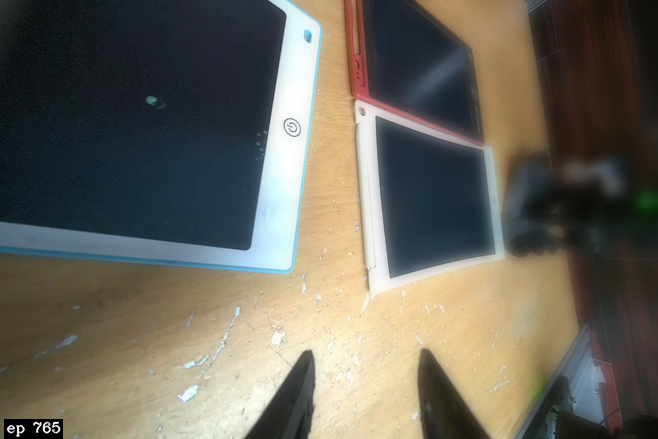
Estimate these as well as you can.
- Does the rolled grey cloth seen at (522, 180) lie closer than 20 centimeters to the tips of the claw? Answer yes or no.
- no
